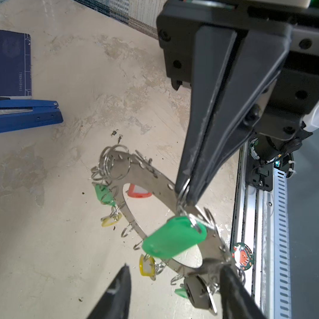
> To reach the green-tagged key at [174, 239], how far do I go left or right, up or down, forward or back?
Right: 0.001 m, up: 0.003 m, forward: 0.017 m.
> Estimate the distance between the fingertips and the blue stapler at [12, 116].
Approx. 0.426 m.
